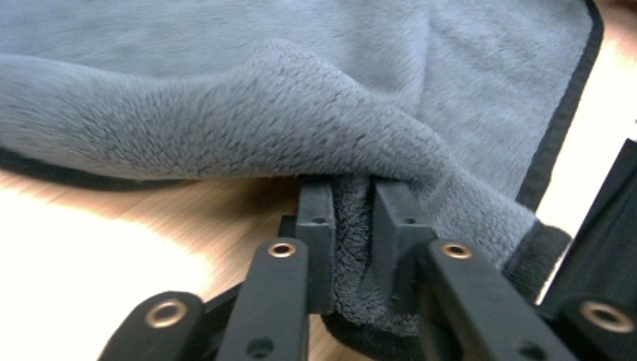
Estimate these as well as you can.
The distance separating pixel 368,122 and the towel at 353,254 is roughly 3.8 centimetres.
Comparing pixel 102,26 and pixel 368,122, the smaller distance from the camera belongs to pixel 368,122.
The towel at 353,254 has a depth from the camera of 9.5 centimetres.
